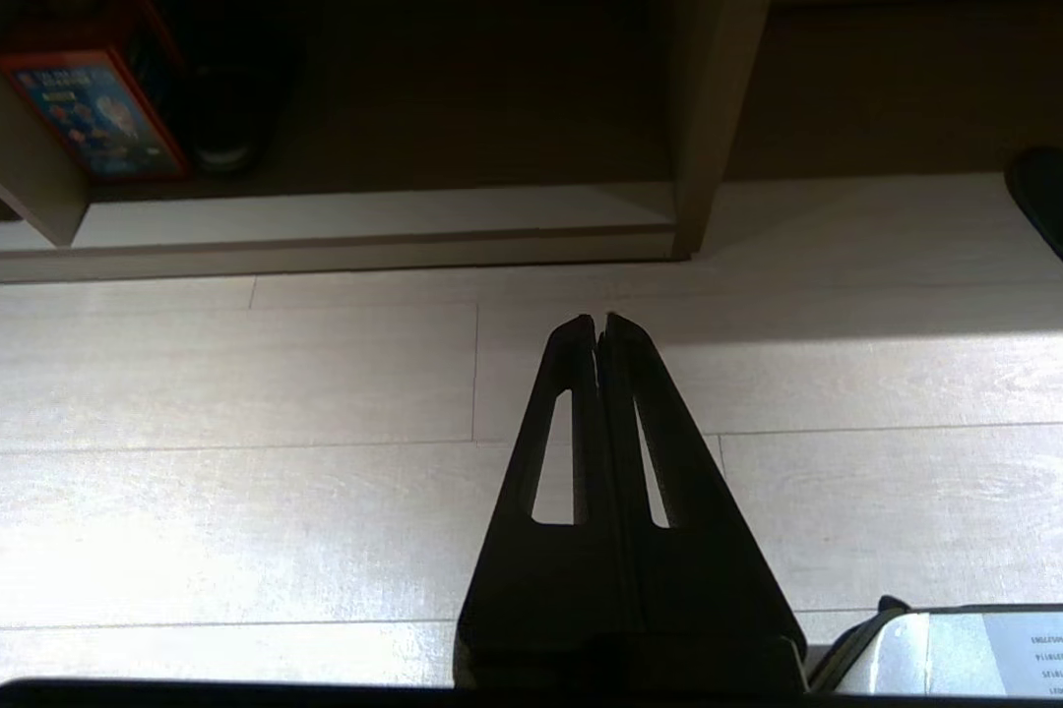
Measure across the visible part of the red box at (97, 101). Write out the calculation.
Real span ≈ 16.8 cm
Edge pixels: (57, 135), (162, 48)
Span in the image = √((162 - 57)² + (135 - 48)²) = 136 px
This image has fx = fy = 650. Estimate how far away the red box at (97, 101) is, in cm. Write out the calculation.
Distance from the camera = focal length × real span / span in the image = 650 × 16.8 / 136 = 80.3 cm
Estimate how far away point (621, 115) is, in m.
0.894
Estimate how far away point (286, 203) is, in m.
0.842
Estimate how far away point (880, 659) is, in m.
0.414
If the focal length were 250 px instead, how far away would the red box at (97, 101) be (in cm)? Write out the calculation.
Distance from the camera = focal length × real span / span in the image = 250 × 16.8 / 136 = 30.9 cm
